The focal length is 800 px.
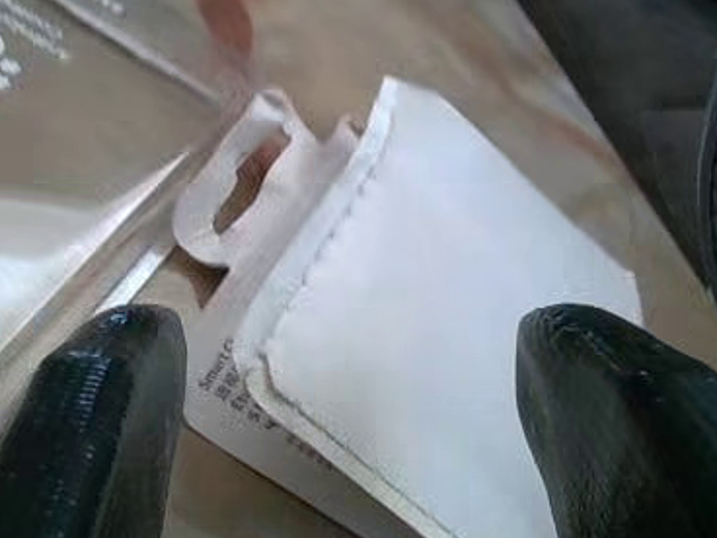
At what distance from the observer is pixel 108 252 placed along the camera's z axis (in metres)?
0.15

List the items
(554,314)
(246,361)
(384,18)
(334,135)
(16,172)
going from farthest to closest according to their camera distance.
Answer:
(384,18)
(334,135)
(16,172)
(246,361)
(554,314)

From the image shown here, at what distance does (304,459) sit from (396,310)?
0.102ft

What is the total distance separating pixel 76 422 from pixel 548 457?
0.185ft

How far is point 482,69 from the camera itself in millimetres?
294

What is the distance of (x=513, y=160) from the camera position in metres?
0.26

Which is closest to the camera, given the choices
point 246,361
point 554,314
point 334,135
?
point 554,314

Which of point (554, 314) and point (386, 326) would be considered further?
point (386, 326)

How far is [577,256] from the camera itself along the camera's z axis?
203mm

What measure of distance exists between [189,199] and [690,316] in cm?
15.4

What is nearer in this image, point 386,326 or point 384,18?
point 386,326

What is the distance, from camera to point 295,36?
24.7cm

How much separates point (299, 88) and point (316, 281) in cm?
10.6

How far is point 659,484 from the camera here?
0.07 meters

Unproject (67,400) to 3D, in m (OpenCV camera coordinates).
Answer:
(-0.026, 0.012, 0.067)

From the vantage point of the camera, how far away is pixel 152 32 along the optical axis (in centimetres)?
21.0

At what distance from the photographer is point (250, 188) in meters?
0.18

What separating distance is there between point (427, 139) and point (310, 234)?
53mm

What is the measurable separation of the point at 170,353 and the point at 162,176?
8.2cm

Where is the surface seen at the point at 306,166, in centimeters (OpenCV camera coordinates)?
(-1.2, -2.4, 18.3)

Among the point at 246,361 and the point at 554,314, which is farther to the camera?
the point at 246,361

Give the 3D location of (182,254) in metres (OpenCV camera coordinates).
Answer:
(-0.036, -0.003, 0.157)

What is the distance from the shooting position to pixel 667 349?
83mm
